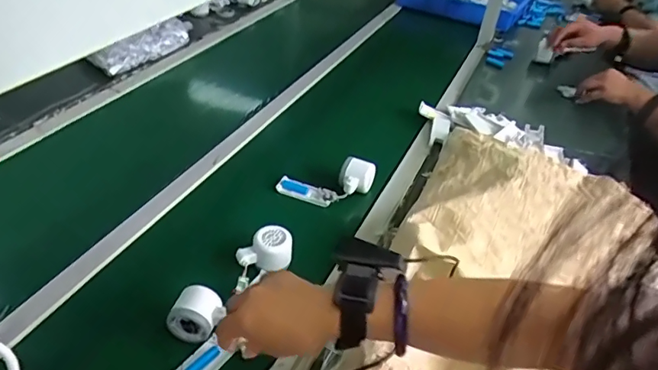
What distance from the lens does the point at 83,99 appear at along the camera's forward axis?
1.090m

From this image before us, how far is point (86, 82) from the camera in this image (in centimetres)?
115.7

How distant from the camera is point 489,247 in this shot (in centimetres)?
73.6

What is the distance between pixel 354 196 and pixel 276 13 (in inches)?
36.65

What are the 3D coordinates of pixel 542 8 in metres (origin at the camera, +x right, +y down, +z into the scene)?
(0.784, -0.647, 1.837)

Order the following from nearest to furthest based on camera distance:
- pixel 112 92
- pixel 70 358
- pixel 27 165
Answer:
1. pixel 70 358
2. pixel 112 92
3. pixel 27 165

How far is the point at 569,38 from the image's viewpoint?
4.481 ft

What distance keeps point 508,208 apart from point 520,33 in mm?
1082

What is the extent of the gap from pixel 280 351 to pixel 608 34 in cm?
137.0

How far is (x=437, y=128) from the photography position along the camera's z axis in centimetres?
108.6

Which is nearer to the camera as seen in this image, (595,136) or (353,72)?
(595,136)

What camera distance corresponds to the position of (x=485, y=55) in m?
1.445

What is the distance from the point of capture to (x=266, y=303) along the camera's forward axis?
0.441 meters

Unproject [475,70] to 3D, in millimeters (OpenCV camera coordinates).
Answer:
(397, -309, 1351)

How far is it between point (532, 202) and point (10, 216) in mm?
1244

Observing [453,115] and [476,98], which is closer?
[453,115]

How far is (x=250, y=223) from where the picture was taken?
827mm

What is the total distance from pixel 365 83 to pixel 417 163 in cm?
63.5

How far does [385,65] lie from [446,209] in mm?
905

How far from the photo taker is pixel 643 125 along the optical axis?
1.205 metres

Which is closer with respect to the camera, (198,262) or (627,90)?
(198,262)

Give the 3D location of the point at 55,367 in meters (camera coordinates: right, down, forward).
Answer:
(-0.404, 0.269, 0.738)

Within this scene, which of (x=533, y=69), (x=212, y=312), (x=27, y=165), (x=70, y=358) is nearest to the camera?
(x=212, y=312)
